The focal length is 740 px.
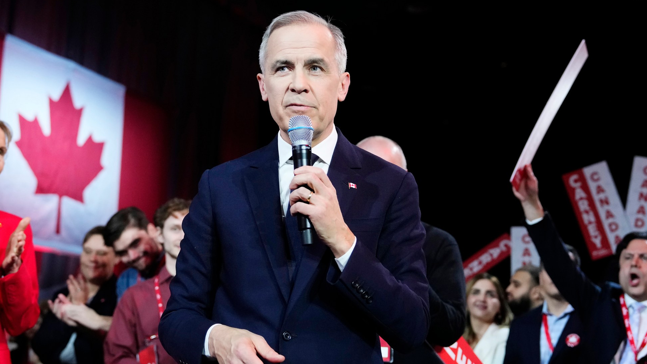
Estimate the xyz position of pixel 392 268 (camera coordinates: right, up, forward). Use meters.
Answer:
(0.13, -0.16, 1.42)

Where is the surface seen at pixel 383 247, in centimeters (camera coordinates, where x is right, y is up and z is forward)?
(11, -12, 143)

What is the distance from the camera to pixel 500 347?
5.06 meters

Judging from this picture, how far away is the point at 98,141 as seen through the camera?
21.0 feet

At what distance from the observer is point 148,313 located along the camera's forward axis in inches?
139

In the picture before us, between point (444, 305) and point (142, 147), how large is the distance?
509cm

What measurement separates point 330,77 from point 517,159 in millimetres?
11842

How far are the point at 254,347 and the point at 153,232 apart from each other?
3.40 metres

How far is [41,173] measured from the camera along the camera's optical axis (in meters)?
5.64

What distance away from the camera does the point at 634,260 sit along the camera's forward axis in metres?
3.70

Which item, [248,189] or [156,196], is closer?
[248,189]

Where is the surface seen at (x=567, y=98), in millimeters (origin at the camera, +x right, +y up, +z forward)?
(3708, 1271, 11386)

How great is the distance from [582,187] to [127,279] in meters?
4.82

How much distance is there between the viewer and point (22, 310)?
2522 mm

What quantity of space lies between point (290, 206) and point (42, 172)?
490 cm

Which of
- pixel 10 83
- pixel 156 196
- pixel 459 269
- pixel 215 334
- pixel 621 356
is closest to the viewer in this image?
pixel 215 334

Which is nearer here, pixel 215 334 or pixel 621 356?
pixel 215 334

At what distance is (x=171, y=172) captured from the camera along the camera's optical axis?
743cm

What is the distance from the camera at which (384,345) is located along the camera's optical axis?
8.06 ft

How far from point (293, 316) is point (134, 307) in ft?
8.01

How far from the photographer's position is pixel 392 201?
1444 millimetres

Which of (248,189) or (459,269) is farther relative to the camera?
(459,269)

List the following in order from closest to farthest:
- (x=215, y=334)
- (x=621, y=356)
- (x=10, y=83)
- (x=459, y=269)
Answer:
1. (x=215, y=334)
2. (x=459, y=269)
3. (x=621, y=356)
4. (x=10, y=83)
